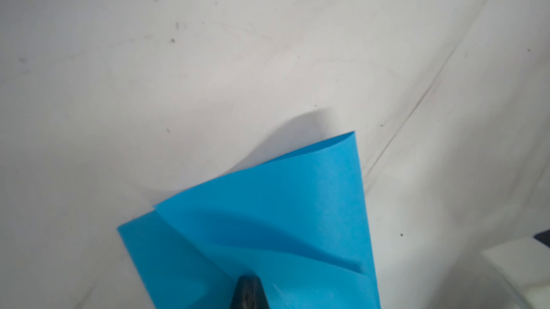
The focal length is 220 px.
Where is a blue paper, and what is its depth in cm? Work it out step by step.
Location: (274, 221)
Edges: (146, 288), (371, 248)
Apparent size = √((371 - 146)² + (288 - 248)²) = 229 px
Real size ≈ 10.6 cm
Depth = focal length · real size / apparent size = 220 · 10.6 / 229 = 10.2 cm
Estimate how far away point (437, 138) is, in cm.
12.1
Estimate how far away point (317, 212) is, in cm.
9.8
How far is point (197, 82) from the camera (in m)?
0.081
